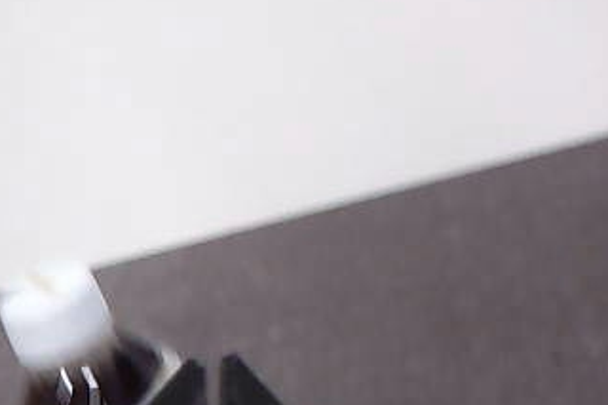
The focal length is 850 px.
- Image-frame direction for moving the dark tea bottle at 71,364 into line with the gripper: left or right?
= right
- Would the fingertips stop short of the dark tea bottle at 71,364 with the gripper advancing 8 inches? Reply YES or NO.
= NO
